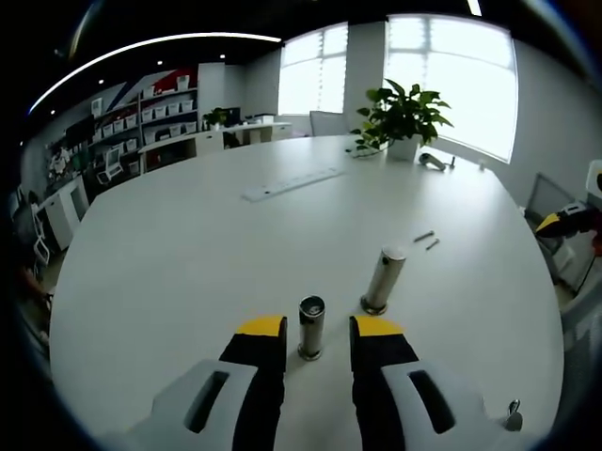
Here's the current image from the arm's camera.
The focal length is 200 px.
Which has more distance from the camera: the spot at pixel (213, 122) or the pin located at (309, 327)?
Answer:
spot at pixel (213, 122)
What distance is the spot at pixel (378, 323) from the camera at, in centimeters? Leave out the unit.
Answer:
9.3
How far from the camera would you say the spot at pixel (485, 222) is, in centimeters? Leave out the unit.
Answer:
32.8
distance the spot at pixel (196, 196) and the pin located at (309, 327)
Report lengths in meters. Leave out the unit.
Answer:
0.377
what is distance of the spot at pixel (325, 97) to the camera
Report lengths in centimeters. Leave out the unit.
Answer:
276.2
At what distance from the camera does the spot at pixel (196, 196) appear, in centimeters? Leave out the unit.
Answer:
36.0
